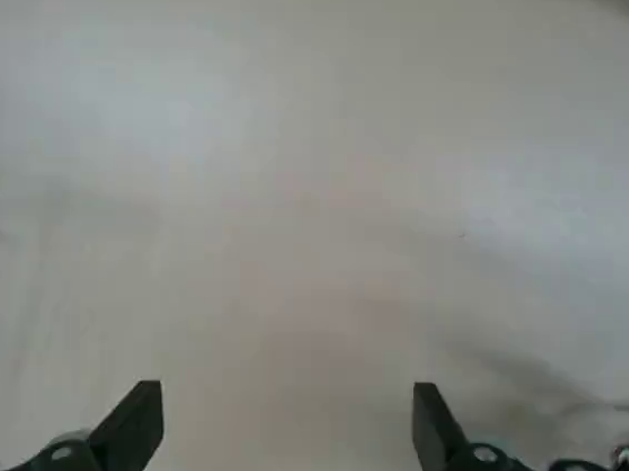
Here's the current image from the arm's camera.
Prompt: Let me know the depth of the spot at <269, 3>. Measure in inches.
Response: 17.7

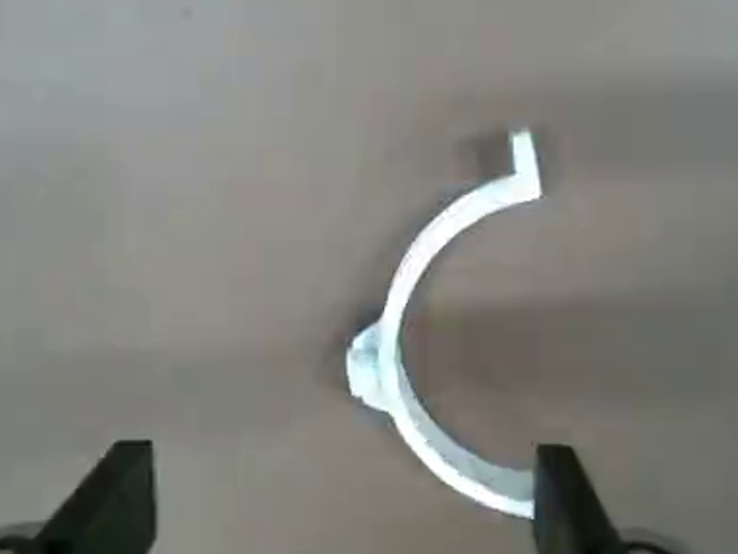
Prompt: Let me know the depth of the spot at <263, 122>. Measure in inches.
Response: 9.3

